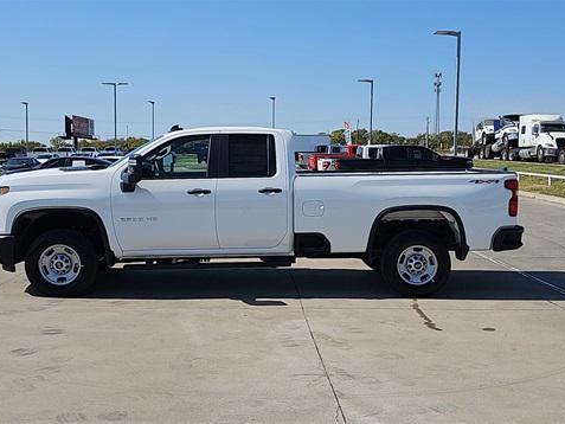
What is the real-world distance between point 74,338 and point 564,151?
1636 inches

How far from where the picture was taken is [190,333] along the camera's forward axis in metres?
7.44

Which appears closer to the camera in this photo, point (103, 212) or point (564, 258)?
point (103, 212)

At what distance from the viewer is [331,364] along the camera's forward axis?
646 cm

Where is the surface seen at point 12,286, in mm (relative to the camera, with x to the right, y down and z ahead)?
(-3469, 951, 9845)

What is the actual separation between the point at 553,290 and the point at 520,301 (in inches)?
37.4

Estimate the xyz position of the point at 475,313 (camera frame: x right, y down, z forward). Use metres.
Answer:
(2.13, 1.12, 8.55)

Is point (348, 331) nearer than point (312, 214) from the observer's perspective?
Yes

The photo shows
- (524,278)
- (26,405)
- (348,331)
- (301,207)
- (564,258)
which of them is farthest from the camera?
(564,258)

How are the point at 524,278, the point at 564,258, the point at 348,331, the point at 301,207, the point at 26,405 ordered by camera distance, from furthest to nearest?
1. the point at 564,258
2. the point at 524,278
3. the point at 301,207
4. the point at 348,331
5. the point at 26,405

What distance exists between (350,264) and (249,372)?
5.91 metres

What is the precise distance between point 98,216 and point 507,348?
469 centimetres

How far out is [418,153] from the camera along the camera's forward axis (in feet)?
97.7

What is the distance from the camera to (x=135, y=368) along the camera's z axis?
20.6ft

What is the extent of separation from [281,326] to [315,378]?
5.70 feet

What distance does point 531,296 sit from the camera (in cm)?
958

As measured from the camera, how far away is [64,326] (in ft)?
25.2

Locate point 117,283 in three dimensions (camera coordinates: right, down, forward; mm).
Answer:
(-2160, 940, 10083)

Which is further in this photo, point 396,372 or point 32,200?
point 32,200

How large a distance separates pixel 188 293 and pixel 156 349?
2658 millimetres

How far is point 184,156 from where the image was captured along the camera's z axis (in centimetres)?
907

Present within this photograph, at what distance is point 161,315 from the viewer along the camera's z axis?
8218 millimetres

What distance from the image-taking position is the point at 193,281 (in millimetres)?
10322
